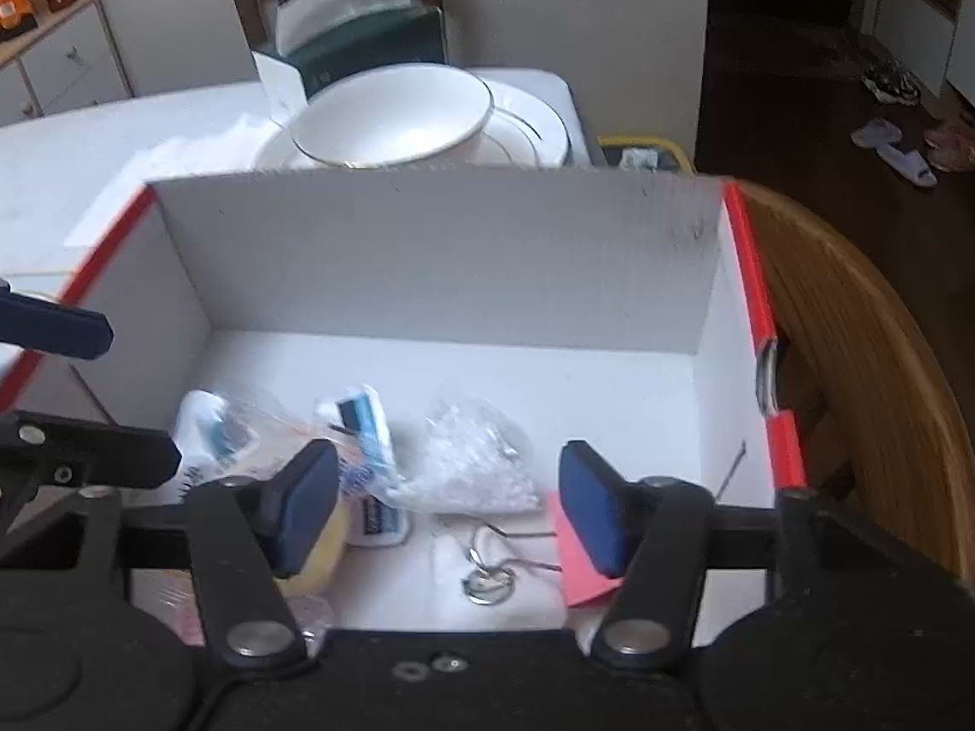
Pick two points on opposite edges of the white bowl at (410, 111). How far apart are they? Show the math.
Real size ≈ 11.9 cm
Edge pixels: (289, 127), (493, 104)
Apparent size = √((493 − 289)² + (127 − 104)²) = 205 px
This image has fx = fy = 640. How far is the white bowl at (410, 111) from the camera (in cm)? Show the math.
Distance from the camera = focal length × real size ÷ apparent size = 640 × 11.9 ÷ 205 = 37.2 cm
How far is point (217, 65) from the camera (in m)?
1.308
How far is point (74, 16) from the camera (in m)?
1.110
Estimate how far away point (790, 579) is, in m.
0.062
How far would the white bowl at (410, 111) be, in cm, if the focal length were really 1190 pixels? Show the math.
Distance from the camera = focal length × real size ÷ apparent size = 1190 × 11.9 ÷ 205 = 69.1 cm
